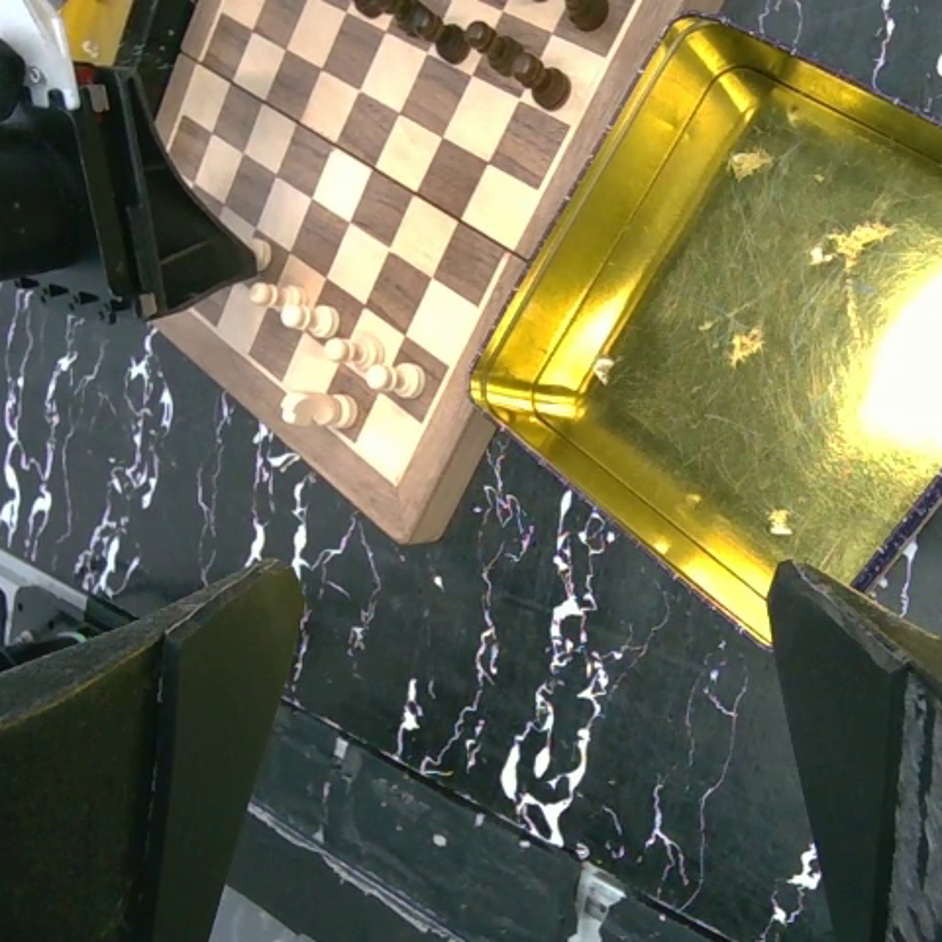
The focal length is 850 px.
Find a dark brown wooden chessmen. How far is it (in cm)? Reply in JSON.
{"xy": [544, 79], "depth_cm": 35.2}
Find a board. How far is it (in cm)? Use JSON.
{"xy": [371, 156], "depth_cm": 41.0}
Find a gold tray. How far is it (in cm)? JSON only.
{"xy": [811, 285], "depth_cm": 32.7}
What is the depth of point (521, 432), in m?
0.339
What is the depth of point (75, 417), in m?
0.574
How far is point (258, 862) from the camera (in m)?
0.484
